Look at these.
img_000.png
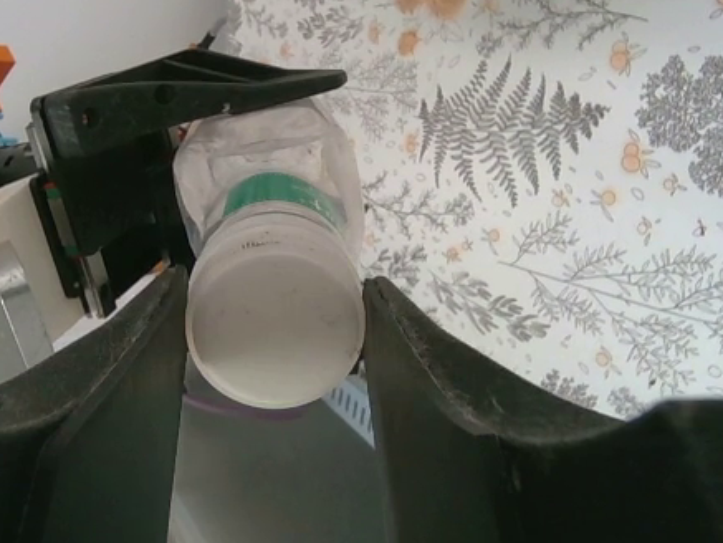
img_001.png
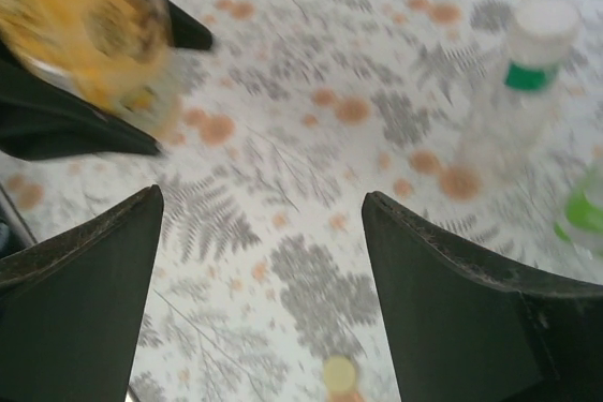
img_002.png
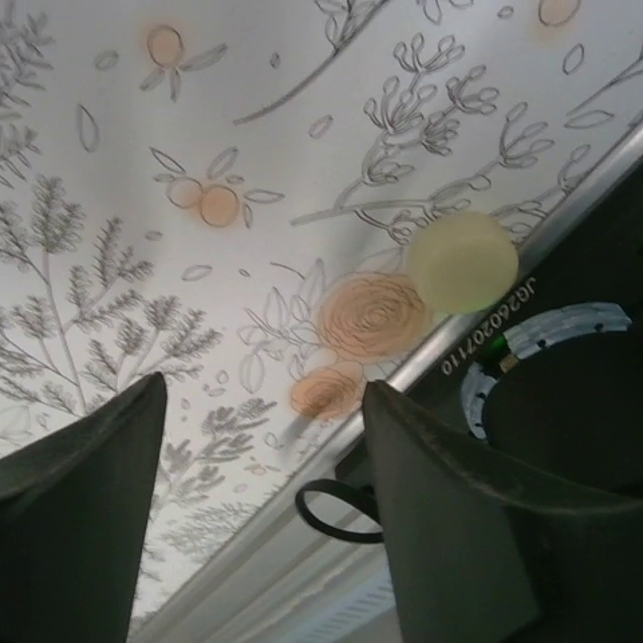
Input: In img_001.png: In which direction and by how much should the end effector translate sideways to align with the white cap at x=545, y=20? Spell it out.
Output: Right by one hundred eighty-five millimetres
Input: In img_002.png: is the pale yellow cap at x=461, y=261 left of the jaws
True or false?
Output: False
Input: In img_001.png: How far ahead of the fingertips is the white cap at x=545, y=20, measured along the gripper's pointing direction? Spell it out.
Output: One hundred fifty-eight millimetres
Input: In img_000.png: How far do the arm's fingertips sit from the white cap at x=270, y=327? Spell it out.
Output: Eleven millimetres
